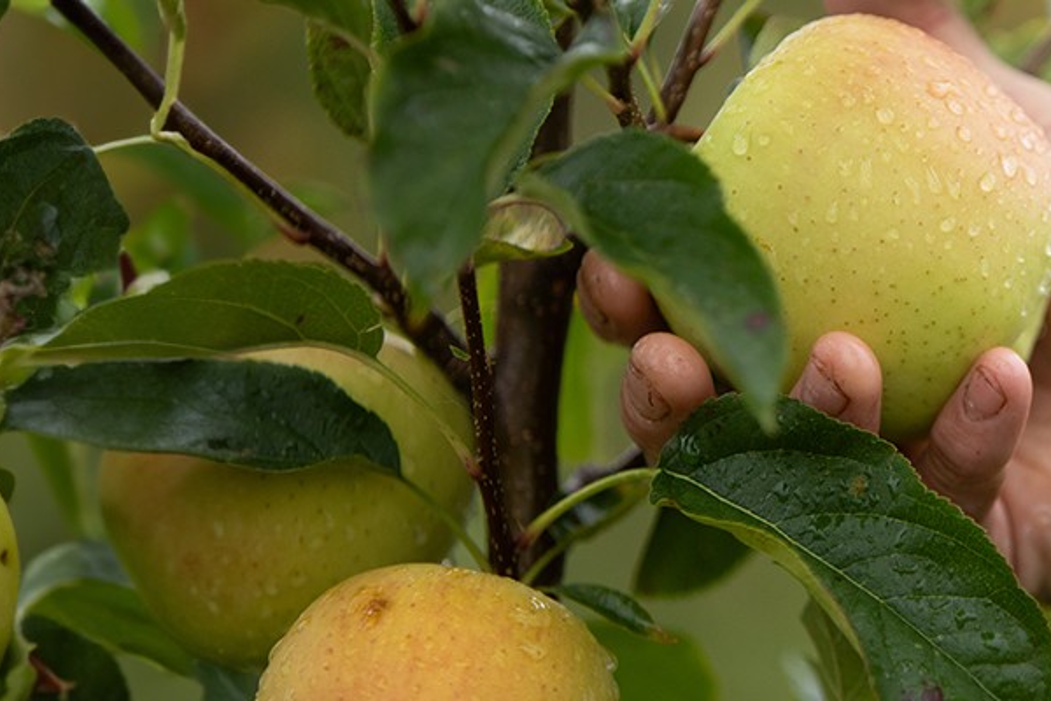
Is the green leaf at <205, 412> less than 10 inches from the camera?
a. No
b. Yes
a. No
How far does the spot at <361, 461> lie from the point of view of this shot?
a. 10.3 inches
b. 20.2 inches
b. 20.2 inches
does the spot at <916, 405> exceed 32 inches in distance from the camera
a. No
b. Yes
a. No
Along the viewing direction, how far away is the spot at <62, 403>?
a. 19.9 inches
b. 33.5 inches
a. 19.9 inches
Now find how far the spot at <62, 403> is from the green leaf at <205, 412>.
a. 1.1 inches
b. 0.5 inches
a. 1.1 inches
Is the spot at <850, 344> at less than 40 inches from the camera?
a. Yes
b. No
a. Yes
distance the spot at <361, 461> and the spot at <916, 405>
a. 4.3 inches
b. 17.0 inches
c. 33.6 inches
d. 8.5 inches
a. 4.3 inches
